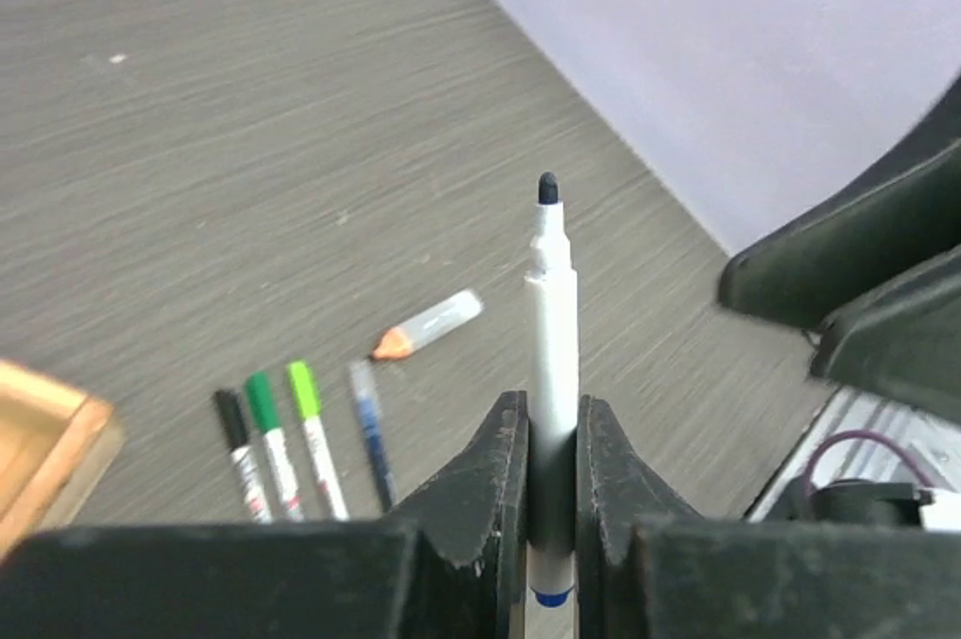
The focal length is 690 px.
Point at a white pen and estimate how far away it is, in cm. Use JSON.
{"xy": [550, 282], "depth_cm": 11.3}
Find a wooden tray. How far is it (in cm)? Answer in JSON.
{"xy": [59, 434], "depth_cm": 37.3}
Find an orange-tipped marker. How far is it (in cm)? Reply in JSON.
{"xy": [430, 325], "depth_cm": 51.4}
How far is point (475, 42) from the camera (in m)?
0.713
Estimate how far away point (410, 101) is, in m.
0.634
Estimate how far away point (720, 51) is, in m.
0.685
